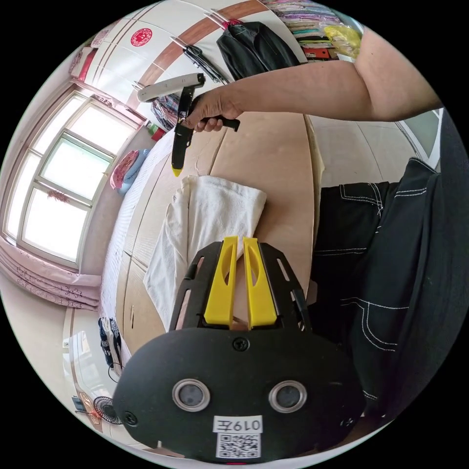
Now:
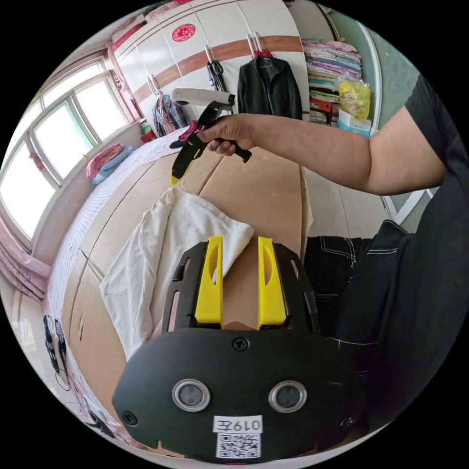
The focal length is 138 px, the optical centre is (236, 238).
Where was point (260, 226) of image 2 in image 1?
[270, 186]
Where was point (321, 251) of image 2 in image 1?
[342, 200]
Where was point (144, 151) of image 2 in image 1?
[158, 148]
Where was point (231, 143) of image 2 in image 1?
[217, 119]
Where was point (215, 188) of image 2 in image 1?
[224, 162]
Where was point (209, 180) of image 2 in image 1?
[218, 156]
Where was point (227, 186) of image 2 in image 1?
[235, 156]
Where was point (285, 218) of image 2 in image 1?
[294, 172]
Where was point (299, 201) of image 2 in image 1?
[308, 150]
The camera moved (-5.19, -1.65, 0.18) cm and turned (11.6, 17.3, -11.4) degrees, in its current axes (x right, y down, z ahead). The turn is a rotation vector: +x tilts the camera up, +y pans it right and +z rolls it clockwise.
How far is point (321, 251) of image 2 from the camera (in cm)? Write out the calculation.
In image 1: (342, 200)
Lens distortion: too large to triangulate
Estimated depth ≈ 26.8 cm
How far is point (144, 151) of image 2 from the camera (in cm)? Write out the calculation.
In image 1: (158, 148)
Lens distortion: too large to triangulate
Estimated depth ≈ 120.6 cm
